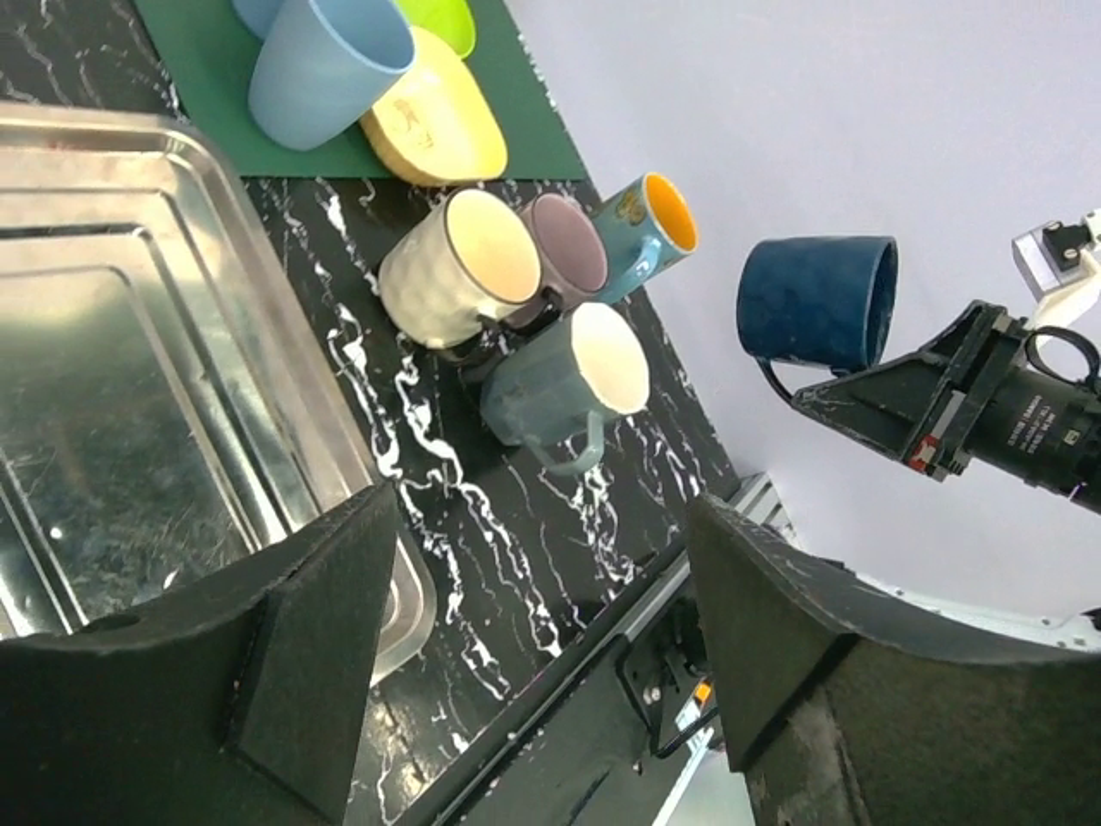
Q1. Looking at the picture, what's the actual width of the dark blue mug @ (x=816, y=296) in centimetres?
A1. Around 10 cm

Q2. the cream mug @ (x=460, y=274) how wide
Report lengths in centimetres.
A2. Around 8 cm

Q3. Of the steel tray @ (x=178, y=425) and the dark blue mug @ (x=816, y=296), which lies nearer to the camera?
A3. The steel tray

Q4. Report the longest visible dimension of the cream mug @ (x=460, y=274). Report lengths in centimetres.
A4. Around 12 cm

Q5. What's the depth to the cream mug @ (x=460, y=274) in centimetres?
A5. Around 43 cm

